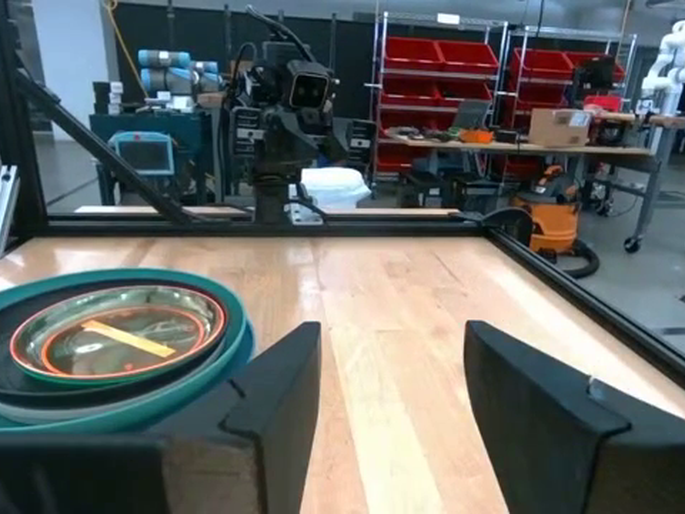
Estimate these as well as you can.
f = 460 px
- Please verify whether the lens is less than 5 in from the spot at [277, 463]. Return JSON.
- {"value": true}
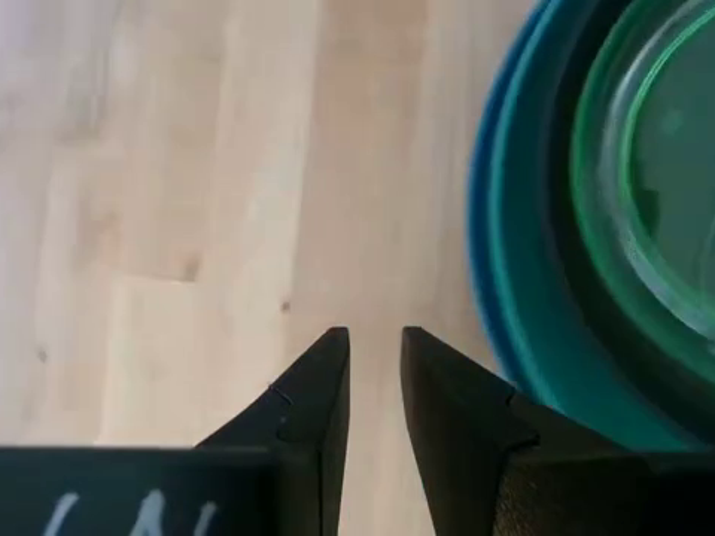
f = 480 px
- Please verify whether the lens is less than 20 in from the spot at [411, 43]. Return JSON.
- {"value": true}
